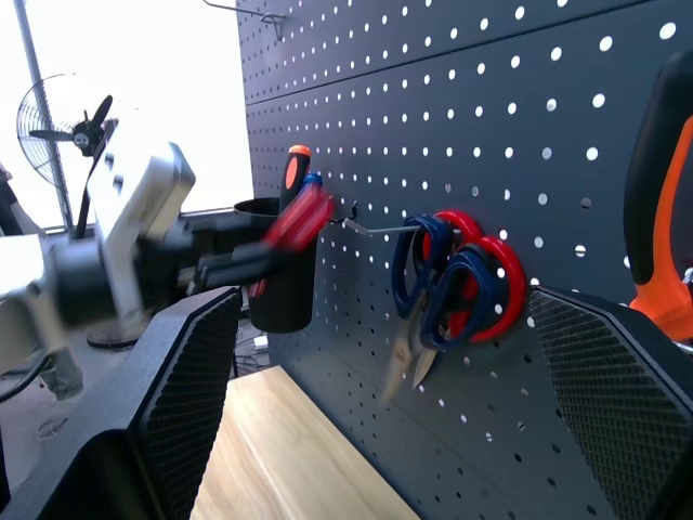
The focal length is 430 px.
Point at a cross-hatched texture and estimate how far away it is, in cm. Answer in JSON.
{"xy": [631, 430], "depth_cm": 6.9}
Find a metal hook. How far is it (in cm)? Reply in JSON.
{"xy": [273, 18], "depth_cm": 47.4}
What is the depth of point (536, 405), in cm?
24.8
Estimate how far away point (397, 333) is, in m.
0.362
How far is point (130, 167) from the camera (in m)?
0.185
